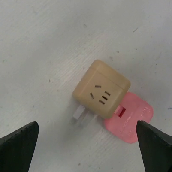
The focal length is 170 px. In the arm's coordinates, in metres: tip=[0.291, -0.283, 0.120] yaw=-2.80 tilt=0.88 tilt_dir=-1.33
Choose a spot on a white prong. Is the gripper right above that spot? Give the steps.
White prong: at (79, 113)
Spot straight below the gripper: (81, 114)
Offset right in the image ~ -0.004 m
Offset up in the image ~ 0.000 m
Image right, in the arm's axes = (cos(yaw), sin(yaw)) = (cos(-2.80), sin(-2.80)) = (-0.942, -0.335)
Image up, in the arm's axes = (-sin(yaw), cos(yaw)) = (0.335, -0.942)
Move = offset right * image right + offset up * image up = -0.004 * (-0.942, -0.335) + 0.000 * (0.335, -0.942) = (0.004, 0.001) m
New position = tip + move = (0.291, -0.283) + (0.004, 0.001) = (0.295, -0.282) m
Length of the move = sqrt(0.004**2 + 0.001**2) = 0.004 m
Lined up (within 0.02 m)? 0.004 < 0.02, so yes
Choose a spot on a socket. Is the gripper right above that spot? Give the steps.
Socket: at (101, 89)
Spot straight below the gripper: (81, 114)
Offset right in the image ~ 0.021 m
Offset up in the image ~ 0.034 m
Image right, in the arm's axes = (cos(yaw), sin(yaw)) = (cos(-2.80), sin(-2.80)) = (-0.942, -0.335)
Image up, in the arm's axes = (-sin(yaw), cos(yaw)) = (0.335, -0.942)
Move = offset right * image right + offset up * image up = 0.021 * (-0.942, -0.335) + 0.034 * (0.335, -0.942) = (-0.008, -0.039) m
New position = tip + move = (0.291, -0.283) + (-0.008, -0.039) = (0.283, -0.322) m
Length of the move = sqrt((-0.008)**2 + (-0.039)**2) = 0.040 m
Lined up (within 0.02 m)? 0.040 >= 0.02, so no
